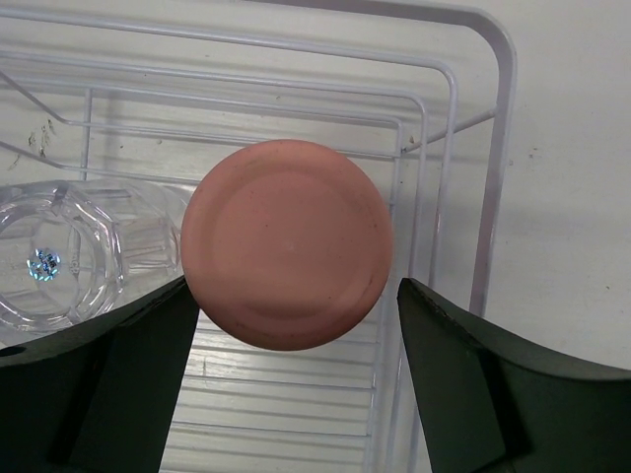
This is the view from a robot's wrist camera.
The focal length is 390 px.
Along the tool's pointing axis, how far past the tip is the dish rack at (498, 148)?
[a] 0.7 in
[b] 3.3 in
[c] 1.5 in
[c] 1.5 in
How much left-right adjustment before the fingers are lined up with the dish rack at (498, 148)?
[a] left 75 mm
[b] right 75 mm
[b] right 75 mm
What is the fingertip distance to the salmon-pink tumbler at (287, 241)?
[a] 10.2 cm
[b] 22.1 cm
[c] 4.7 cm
[c] 4.7 cm
